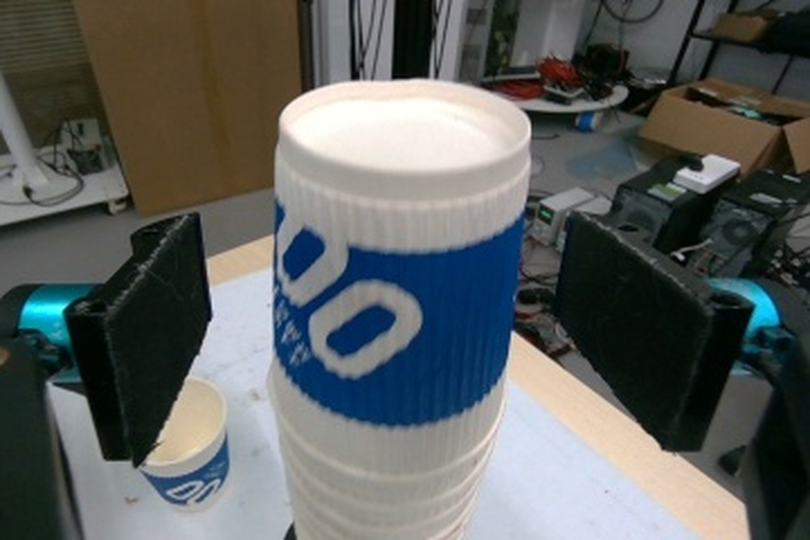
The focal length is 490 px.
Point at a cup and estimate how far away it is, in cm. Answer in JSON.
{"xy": [183, 469], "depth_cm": 34.5}
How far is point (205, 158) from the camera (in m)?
1.975
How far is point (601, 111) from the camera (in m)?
2.609
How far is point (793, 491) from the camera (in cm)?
5.9
